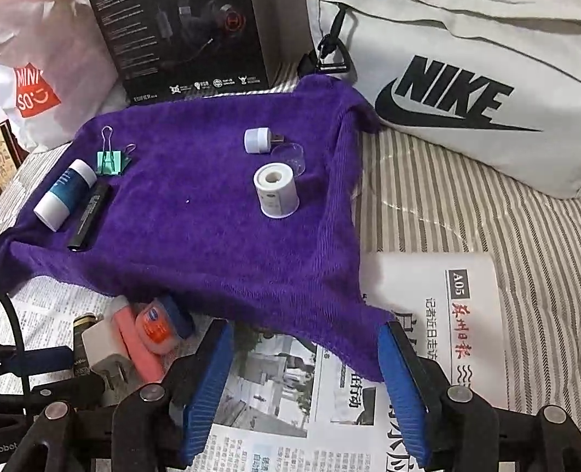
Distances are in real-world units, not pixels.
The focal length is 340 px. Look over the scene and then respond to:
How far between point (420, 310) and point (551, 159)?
6.49 inches

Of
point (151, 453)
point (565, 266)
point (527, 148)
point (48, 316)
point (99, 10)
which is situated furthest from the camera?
point (99, 10)

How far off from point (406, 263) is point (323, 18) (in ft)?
0.723

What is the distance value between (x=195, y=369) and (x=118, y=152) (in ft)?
1.016

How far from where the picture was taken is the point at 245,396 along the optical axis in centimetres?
18.1

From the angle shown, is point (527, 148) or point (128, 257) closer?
point (527, 148)

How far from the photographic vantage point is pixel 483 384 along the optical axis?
15.5 centimetres

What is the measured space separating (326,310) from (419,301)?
0.218ft

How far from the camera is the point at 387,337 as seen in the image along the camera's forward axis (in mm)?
106

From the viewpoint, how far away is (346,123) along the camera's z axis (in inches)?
10.38

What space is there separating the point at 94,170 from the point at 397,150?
1.095ft

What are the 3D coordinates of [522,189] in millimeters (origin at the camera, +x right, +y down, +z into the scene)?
(202, -42, 241)

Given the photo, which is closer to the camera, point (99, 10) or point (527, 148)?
point (527, 148)

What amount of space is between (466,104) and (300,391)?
9.24 inches

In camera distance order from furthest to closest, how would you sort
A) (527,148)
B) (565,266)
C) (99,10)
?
(99,10) → (527,148) → (565,266)

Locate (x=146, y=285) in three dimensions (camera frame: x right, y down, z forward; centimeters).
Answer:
(-9.6, 3.2, 20.7)

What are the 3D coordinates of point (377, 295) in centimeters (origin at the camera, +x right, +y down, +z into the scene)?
(5.4, 3.7, 20.3)

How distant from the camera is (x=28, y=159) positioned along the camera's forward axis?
0.435m

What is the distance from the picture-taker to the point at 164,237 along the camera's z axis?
0.856 feet

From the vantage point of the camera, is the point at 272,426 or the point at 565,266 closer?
the point at 272,426

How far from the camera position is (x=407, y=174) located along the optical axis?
0.268m

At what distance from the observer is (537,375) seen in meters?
0.151

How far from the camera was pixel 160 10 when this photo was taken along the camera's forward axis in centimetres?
30.9
